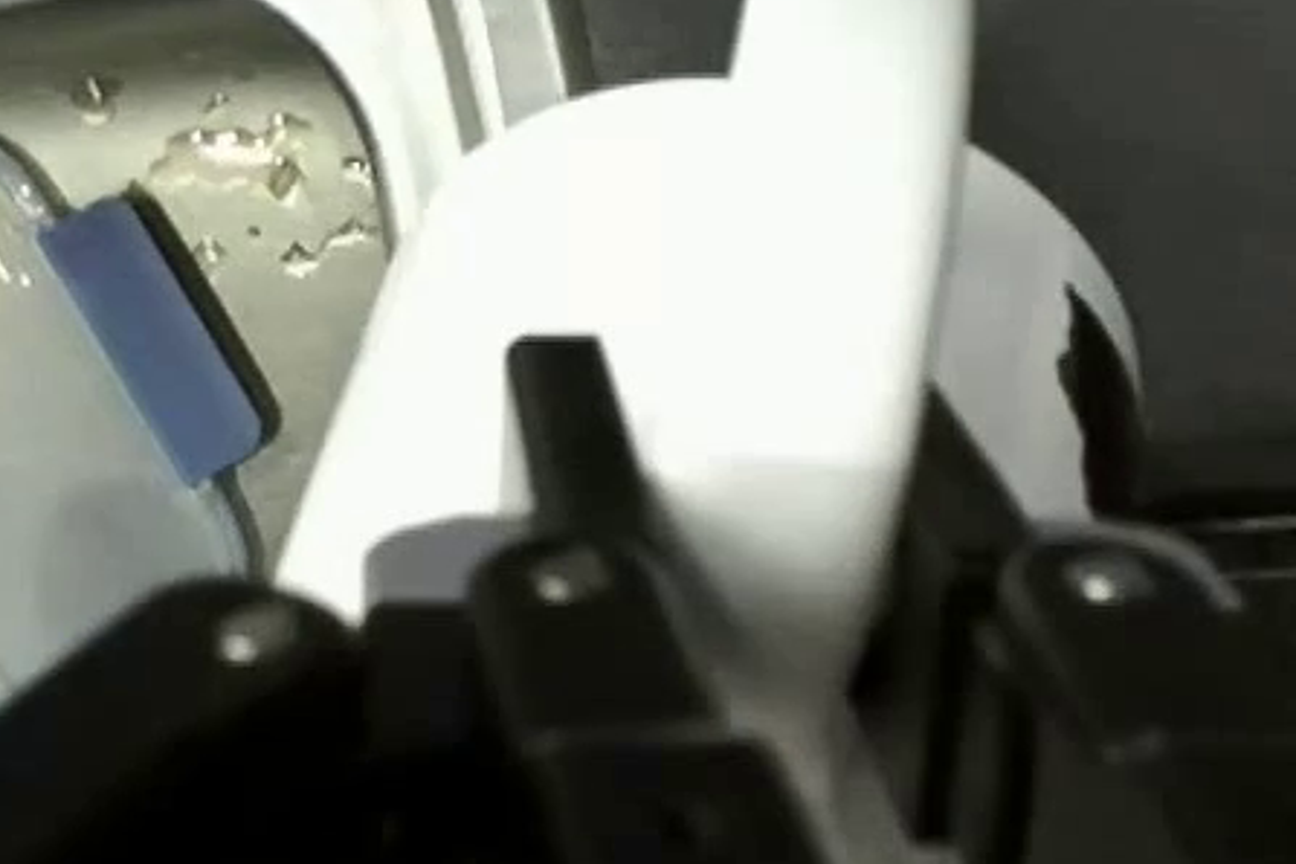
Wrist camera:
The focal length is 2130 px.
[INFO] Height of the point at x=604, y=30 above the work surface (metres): 0.000
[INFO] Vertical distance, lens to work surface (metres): 0.396
